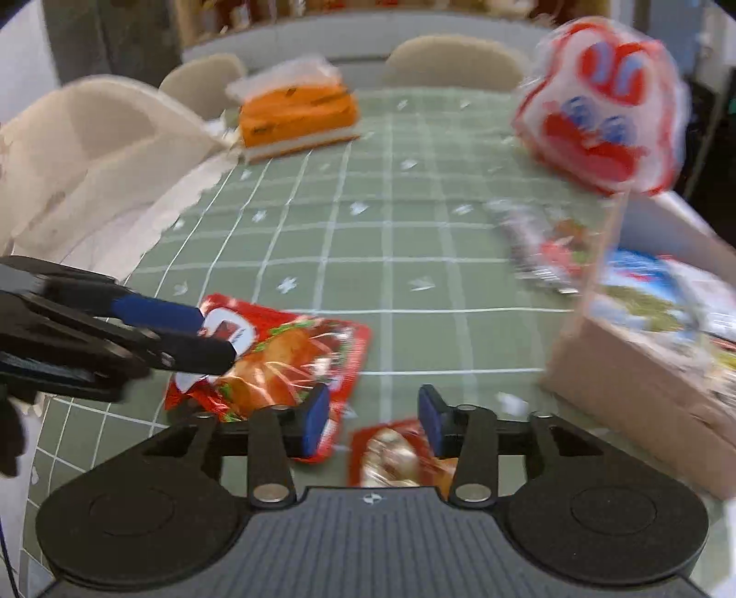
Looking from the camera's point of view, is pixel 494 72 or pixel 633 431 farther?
pixel 494 72

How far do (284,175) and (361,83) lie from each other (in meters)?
0.974

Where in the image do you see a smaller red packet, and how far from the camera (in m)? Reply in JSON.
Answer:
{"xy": [391, 456], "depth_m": 0.160}

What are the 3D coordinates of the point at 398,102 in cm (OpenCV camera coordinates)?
(4.2, -32.6, 46.8)

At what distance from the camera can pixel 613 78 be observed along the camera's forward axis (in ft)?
0.753

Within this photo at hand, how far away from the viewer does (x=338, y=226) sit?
0.299 metres

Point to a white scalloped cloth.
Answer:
(92,152)

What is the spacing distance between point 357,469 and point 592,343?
0.135 m

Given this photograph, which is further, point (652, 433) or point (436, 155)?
point (436, 155)

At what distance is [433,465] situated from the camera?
153 mm

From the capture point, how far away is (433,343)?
21.7 cm

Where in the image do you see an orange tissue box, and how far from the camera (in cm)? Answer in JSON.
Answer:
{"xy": [299, 115], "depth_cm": 37.5}

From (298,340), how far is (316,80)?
1.184 feet

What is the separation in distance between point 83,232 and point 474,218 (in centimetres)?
51.6

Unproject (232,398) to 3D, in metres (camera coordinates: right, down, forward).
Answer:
(-0.078, 0.049, 0.178)

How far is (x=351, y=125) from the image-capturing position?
1.320 ft

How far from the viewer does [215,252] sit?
11.37 inches

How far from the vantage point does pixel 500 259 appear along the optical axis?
0.861ft

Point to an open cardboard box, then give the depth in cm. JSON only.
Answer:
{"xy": [635, 382], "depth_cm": 13.7}

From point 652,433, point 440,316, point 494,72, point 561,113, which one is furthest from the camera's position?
point 494,72

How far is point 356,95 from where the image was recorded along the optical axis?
0.472m
